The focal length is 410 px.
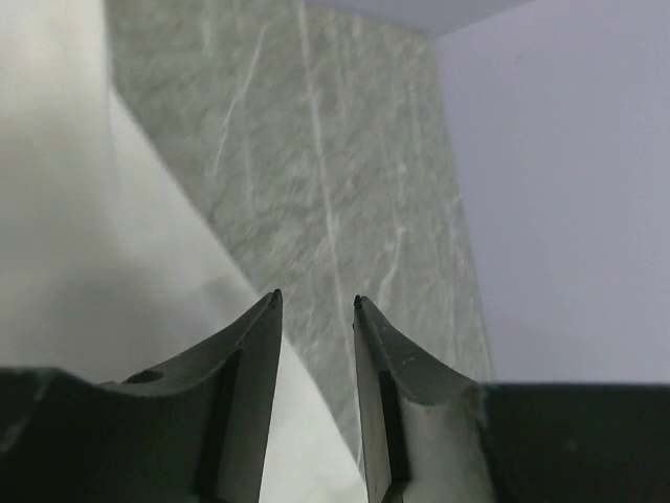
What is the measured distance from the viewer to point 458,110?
0.587 metres

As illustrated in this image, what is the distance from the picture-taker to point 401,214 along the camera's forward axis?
399 mm

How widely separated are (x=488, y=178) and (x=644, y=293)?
262 millimetres

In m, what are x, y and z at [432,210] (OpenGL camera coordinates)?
(0.117, 0.052, -0.483)

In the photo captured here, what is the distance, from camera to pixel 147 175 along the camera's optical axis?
16.9 centimetres

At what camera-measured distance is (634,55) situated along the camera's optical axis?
0.474 metres

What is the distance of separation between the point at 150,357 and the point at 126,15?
141mm

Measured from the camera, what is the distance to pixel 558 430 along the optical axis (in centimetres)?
3.1

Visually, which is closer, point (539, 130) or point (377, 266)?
point (377, 266)

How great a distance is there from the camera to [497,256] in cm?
63.0

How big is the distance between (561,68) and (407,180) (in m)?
0.278

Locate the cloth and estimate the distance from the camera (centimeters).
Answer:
[63, 210], 14.0 centimeters

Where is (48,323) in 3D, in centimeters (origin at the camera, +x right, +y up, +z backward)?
(-9.4, -2.3, -13.3)

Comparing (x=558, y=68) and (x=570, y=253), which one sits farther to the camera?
(x=570, y=253)

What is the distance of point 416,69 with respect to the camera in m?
0.480

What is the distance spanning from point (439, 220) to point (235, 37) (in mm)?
340

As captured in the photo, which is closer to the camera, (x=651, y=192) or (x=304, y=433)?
(x=304, y=433)

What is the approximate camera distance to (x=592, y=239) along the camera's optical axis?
0.561m
